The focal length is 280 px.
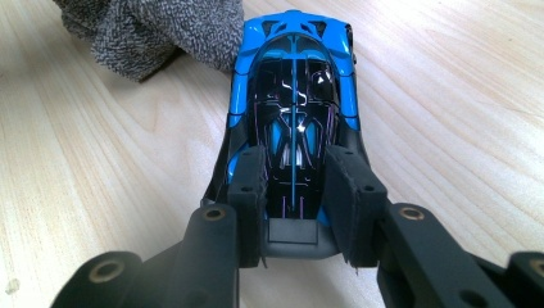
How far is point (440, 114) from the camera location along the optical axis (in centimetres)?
15.3

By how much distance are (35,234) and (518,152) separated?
9.62 inches

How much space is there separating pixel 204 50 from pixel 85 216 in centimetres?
10.5

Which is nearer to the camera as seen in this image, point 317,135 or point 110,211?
point 317,135

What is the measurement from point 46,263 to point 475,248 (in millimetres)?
193

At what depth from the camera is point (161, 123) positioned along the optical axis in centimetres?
16.1

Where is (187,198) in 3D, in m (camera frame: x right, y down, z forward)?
(-0.041, 0.022, 0.139)

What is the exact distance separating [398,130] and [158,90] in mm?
144

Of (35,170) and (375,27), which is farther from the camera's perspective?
(375,27)

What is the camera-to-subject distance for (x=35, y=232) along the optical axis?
135mm

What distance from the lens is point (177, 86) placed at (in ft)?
0.57

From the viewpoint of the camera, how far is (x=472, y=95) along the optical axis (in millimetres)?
158

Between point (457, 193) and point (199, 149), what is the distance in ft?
0.43

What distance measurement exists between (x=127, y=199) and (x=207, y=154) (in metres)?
0.05

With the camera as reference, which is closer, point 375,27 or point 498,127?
point 498,127

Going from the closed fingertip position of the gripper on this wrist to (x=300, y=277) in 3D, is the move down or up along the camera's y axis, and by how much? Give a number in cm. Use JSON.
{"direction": "down", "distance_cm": 4.5}

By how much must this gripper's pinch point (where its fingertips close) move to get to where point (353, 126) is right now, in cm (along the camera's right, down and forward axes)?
(2.8, -2.1, 1.3)

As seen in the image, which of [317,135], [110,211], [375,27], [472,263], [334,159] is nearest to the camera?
[472,263]

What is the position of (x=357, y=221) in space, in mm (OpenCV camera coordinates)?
(22, 17, 72)

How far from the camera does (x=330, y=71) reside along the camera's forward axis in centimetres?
13.6

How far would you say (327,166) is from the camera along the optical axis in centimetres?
9.0

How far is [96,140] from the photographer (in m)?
0.16

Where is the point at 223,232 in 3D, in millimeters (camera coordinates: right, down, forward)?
(-11, 18, 65)

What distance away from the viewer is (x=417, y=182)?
0.14 metres

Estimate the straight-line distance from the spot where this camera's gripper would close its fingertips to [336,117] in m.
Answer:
0.03

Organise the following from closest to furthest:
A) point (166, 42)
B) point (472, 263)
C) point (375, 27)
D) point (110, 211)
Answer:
1. point (472, 263)
2. point (110, 211)
3. point (166, 42)
4. point (375, 27)

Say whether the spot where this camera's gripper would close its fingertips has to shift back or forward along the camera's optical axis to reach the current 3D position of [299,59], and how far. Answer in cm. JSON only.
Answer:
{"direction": "forward", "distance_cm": 2.4}
